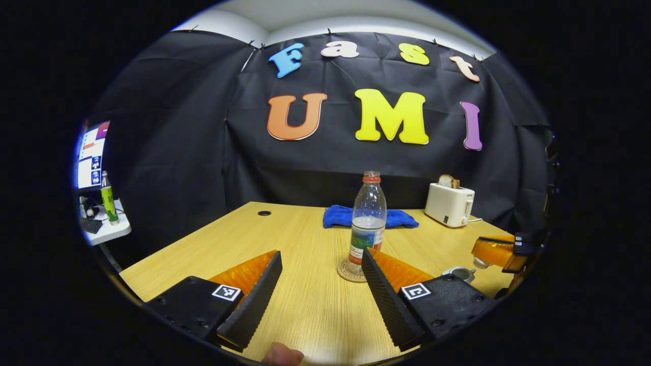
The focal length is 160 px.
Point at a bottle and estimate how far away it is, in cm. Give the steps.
Position in the image: (369, 209)
Edge pixels: (352, 221), (385, 225)
Size in pixels = √((385 - 352)² + (225 - 221)²) = 33 px
True size ≈ 5.1 cm
Distance = focal length × true size / size in pixels = 160 × 5.1 / 33 = 24.7 cm
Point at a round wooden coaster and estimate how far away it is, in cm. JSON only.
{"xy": [349, 276], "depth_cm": 24.3}
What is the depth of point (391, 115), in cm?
59.6
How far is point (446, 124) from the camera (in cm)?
57.8
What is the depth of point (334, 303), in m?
0.18
